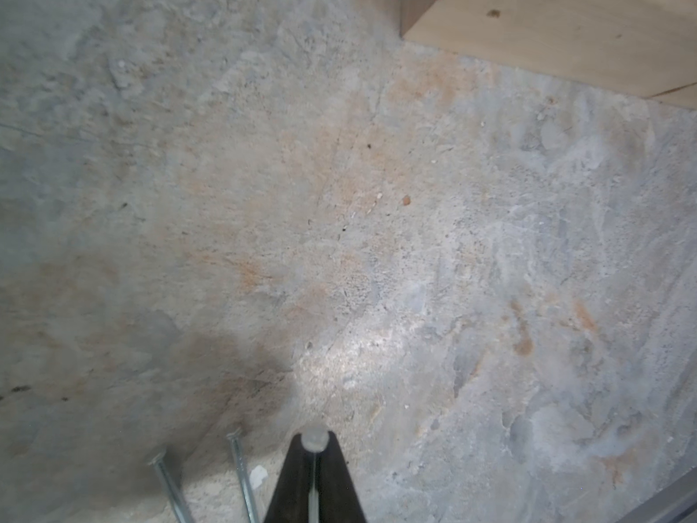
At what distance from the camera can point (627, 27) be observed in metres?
0.12

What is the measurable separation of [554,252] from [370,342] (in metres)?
0.10

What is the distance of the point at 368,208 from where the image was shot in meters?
0.12

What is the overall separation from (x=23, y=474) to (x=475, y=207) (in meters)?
0.18

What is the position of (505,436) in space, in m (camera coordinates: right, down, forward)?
(0.078, 0.083, 0.156)

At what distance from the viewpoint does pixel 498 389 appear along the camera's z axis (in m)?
0.15

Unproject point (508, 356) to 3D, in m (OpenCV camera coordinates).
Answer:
(0.076, 0.043, 0.151)

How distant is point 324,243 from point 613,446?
21.6 centimetres

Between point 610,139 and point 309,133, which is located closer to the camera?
point 309,133

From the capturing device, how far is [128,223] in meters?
0.08

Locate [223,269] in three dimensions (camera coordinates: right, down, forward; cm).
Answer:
(-4.3, 0.3, 9.6)

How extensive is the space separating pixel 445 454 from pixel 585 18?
0.17 metres

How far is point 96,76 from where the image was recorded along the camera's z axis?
7.8 centimetres

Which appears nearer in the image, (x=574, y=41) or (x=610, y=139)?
(x=574, y=41)

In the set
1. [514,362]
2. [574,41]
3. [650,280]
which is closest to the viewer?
[574,41]

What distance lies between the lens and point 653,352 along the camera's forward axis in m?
0.20

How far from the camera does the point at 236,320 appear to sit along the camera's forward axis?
0.10 meters

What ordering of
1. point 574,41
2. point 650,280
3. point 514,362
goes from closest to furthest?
point 574,41 < point 514,362 < point 650,280

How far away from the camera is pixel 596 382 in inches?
7.07

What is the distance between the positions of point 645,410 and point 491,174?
18.1 cm

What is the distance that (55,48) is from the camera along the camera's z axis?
0.243 ft

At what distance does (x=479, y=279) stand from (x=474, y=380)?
0.147 ft
